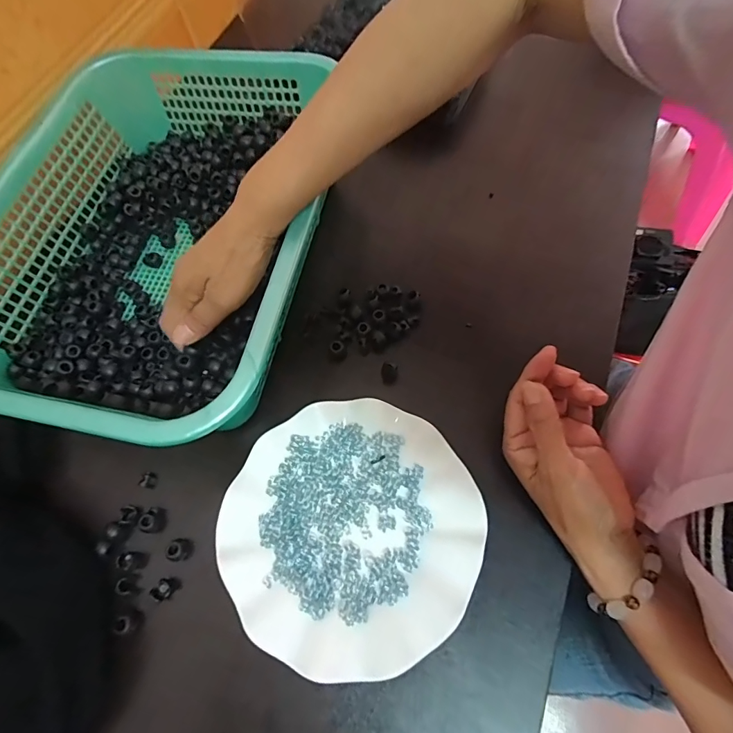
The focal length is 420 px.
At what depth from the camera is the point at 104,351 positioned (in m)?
0.377

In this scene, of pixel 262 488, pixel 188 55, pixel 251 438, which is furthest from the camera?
pixel 188 55

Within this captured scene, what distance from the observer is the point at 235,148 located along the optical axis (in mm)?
438

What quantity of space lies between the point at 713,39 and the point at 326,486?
329mm

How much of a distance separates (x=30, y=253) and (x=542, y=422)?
0.473 metres

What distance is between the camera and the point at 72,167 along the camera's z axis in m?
0.426

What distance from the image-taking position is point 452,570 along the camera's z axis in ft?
0.953

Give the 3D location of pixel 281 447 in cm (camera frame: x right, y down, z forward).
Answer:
(-6.8, 6.5, 33.4)

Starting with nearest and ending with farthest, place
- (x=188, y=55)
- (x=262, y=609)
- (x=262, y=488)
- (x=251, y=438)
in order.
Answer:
1. (x=262, y=609)
2. (x=262, y=488)
3. (x=251, y=438)
4. (x=188, y=55)

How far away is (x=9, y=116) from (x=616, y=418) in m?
0.621

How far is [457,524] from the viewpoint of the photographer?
0.991 ft

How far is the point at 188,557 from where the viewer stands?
327mm

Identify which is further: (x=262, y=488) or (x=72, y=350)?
(x=72, y=350)

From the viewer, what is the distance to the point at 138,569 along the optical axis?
328 mm

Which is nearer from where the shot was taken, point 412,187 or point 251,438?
point 251,438

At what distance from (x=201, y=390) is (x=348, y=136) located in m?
0.224

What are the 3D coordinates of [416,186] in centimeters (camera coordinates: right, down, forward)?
(5.5, -20.1, 46.6)

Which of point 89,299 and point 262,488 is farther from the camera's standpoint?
point 89,299

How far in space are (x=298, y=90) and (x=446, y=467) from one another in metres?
0.394

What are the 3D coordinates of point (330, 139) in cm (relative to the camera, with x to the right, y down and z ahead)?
(-2.4, -15.1, 27.6)

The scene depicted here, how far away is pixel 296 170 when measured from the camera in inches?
11.39

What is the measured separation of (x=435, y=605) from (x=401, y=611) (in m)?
0.024

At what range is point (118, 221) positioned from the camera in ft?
1.460
